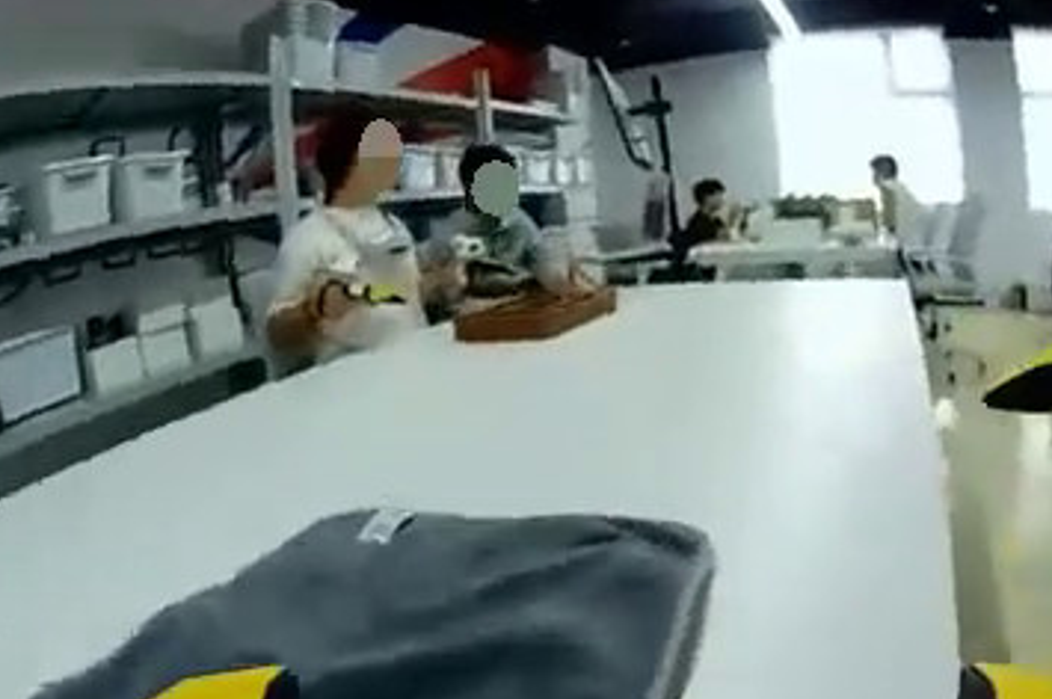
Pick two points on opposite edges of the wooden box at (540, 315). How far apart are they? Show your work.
Real span ≈ 37.0 cm
Opposite edges: (454, 323), (613, 310)
Apparent span = √((613 − 454)² + (323 − 310)²) = 160 px
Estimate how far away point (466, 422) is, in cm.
77.6
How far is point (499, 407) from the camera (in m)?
0.83
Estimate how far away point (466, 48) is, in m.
4.30
